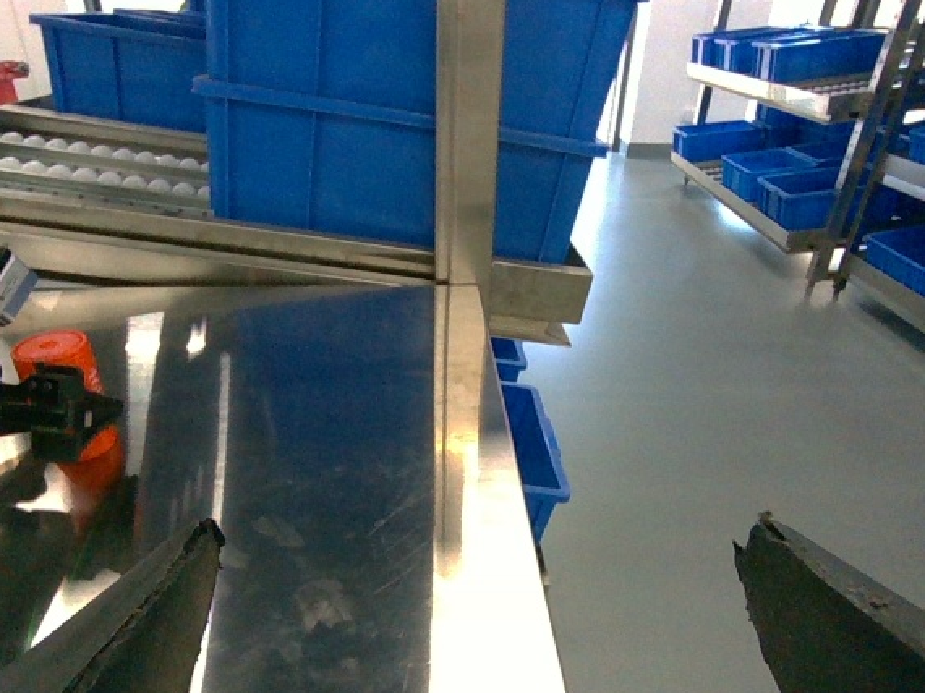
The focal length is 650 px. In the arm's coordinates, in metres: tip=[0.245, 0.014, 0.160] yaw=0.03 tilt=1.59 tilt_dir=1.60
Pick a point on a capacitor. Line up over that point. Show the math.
Capacitor: pixel (59, 355)
Spot straight below the gripper: below the image
Error right in the image: about -0.243 m
Error up in the image: about 0.295 m
Image right, in the arm's axes = (cos(yaw), sin(yaw)) = (cos(0.03), sin(0.03)) = (1.000, 0.030)
Image up, in the arm's axes = (-sin(yaw), cos(yaw)) = (-0.030, 1.000)
Move = error right * image right + error up * image up = -0.243 * (1.000, 0.030) + 0.295 * (-0.030, 1.000) = (-0.252, 0.288) m
New position = tip + move = (0.245, 0.014) + (-0.252, 0.288) = (-0.007, 0.302) m
Distance to move = sqrt((-0.252)^2 + 0.288^2) = 0.383 m
Lined up to begin with (within 0.02 m)? 0.383 >= 0.02, so no
